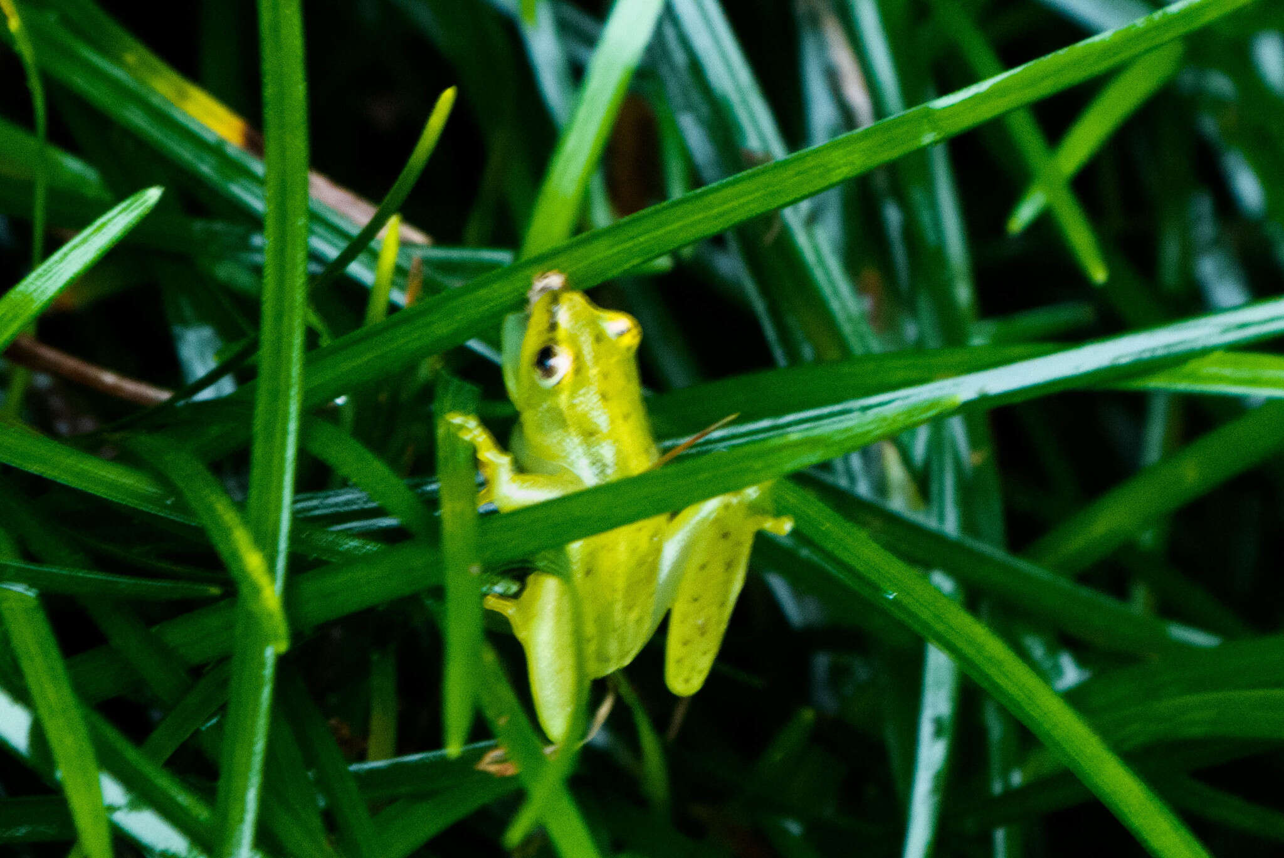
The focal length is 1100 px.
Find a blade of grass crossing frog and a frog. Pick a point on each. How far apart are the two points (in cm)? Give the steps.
Blade of grass crossing frog: at (457, 561), depth ≈ 5.6 cm
Frog: at (619, 560), depth ≈ 7.2 cm
Difference in the image plane ≈ 0.8 cm
Depth difference = 7.2 - 5.6 = 1.6 cm
Total distance = √(difference in the image plane² + depth difference²) = √(0.8² + 1.6²) = 1.8 cm
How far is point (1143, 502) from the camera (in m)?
0.092
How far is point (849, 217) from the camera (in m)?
0.106
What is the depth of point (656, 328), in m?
0.105
